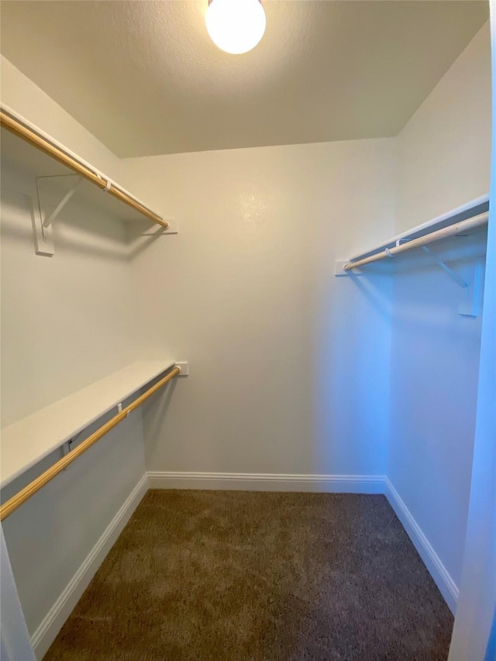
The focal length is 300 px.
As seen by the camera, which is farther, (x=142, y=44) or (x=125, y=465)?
(x=125, y=465)

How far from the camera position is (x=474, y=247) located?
112cm

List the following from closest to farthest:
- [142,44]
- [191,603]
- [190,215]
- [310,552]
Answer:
[142,44] → [191,603] → [310,552] → [190,215]

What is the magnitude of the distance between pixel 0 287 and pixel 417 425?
191 cm

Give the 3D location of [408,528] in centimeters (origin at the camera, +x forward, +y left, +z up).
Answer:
(164, -87, -107)

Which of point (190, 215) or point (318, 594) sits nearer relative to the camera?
point (318, 594)

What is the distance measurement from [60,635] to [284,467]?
1.32 meters

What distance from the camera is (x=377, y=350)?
1879mm

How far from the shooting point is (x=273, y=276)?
1862 millimetres

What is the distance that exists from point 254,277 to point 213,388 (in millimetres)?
762

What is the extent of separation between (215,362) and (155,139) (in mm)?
1310

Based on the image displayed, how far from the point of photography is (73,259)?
1.40m

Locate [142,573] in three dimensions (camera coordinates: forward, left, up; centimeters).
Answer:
(147, 51, -117)

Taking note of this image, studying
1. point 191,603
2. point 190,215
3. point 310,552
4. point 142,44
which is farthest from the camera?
point 190,215

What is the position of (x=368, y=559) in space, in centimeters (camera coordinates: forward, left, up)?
(151, -60, -114)

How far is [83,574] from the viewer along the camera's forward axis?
1.38 metres

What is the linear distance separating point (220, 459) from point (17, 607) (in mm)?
1350

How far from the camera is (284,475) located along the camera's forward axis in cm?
203

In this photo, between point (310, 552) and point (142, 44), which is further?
point (310, 552)

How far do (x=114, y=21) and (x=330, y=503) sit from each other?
2.47 metres

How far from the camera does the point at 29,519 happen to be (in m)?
1.11

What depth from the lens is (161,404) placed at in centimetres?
202

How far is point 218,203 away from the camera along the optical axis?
1.84m
